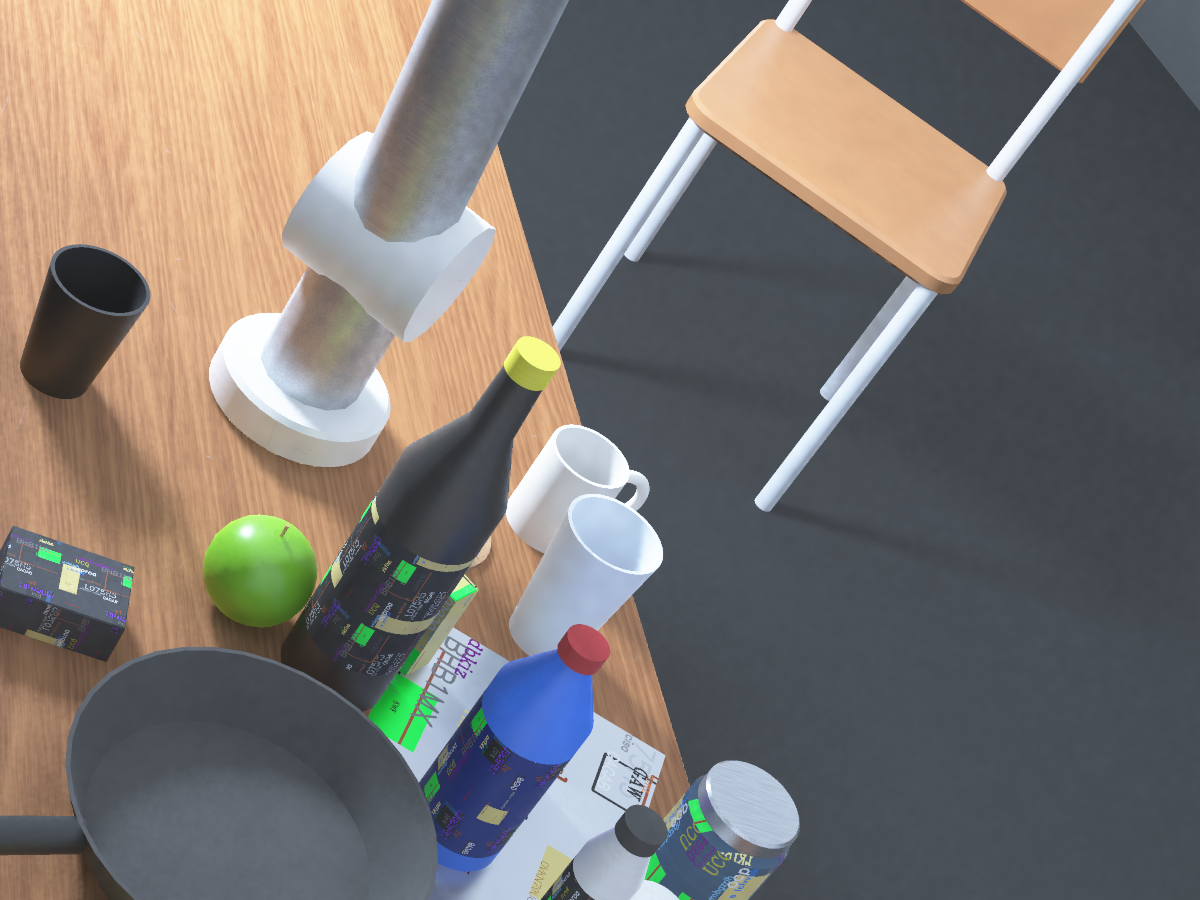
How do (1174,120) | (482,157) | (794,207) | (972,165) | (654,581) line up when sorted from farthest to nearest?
1. (1174,120)
2. (794,207)
3. (972,165)
4. (654,581)
5. (482,157)

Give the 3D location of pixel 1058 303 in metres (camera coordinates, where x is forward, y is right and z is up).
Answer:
(4.320, 0.858, 0.274)

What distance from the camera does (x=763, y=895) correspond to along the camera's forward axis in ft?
8.913

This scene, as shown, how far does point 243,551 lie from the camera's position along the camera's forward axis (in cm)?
151.2

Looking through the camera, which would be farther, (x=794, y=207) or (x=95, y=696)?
(x=794, y=207)

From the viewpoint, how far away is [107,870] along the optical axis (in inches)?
50.81

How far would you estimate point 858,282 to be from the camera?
397.2 cm

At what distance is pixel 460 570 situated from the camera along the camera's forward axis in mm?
1474

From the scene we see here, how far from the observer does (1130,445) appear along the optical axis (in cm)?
404.5

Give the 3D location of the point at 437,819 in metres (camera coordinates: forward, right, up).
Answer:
(1.470, -0.104, -0.236)

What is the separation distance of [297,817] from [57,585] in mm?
209

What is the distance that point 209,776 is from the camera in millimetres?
1435

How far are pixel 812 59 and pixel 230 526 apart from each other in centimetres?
200.9

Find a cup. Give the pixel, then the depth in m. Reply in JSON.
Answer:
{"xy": [81, 318], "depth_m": 1.569}

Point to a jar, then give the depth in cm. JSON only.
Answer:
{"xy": [725, 835], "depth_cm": 149.3}

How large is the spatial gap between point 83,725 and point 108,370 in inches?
14.96

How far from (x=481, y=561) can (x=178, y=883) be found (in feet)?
1.416

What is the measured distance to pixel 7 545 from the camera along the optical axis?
1.455 meters

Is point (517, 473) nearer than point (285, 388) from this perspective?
No
